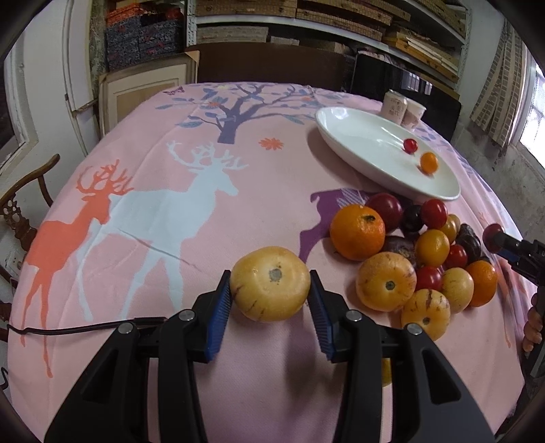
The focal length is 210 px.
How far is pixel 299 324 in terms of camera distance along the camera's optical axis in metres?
0.123

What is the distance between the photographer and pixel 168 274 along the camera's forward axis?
13.2 centimetres

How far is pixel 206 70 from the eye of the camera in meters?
0.865

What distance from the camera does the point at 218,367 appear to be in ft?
0.322

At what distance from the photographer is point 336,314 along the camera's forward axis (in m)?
0.079

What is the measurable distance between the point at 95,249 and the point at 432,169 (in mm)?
435

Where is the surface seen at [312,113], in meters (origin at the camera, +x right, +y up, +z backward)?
(0.086, 0.221, -0.371)

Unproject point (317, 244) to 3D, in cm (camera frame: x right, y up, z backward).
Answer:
(4.0, -1.6, -16.8)

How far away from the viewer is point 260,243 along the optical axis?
0.533 feet

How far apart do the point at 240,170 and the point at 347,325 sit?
0.190 meters

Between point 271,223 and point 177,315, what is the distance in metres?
0.116

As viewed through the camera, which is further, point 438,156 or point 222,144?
point 438,156

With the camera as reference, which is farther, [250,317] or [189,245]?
[189,245]

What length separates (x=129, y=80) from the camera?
775mm

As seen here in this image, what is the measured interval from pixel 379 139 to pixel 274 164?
0.769ft

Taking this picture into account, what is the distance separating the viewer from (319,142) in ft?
0.937

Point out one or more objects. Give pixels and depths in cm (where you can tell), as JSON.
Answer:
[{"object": "yellow fruit", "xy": [270, 284], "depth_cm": 10.0}, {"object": "cloth", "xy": [170, 211], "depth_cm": 16.8}, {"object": "yellow scrap", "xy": [386, 370]}]

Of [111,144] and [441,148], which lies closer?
[111,144]
